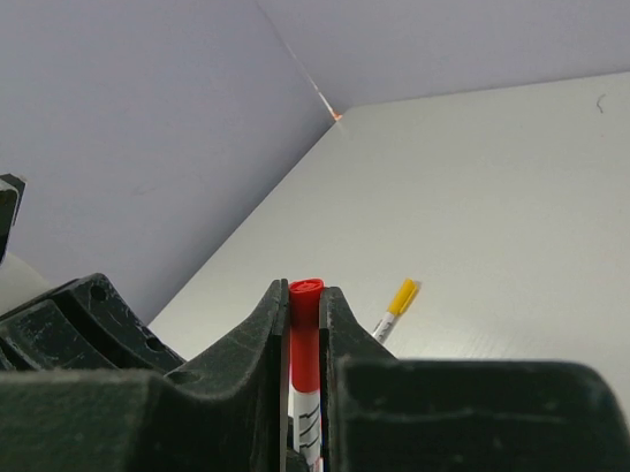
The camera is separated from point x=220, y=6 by 769 mm.
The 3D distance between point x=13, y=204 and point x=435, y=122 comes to 586 mm.
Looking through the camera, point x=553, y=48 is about 540 mm away.
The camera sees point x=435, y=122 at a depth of 660 mm.
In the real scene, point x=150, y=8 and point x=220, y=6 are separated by 120 mm, point to point.
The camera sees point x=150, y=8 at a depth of 705 mm.
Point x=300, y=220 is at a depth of 683 mm.
